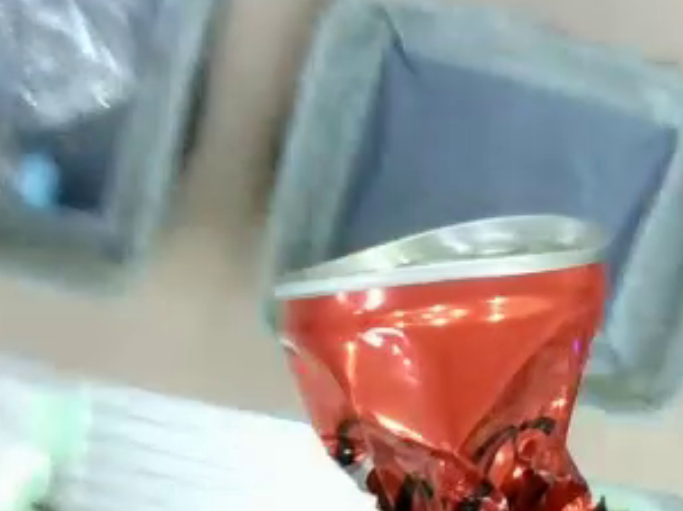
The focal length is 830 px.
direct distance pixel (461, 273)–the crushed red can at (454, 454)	2.6 cm
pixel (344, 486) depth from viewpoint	77.6 cm
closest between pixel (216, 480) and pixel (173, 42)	Pixel (173, 42)
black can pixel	Not in view
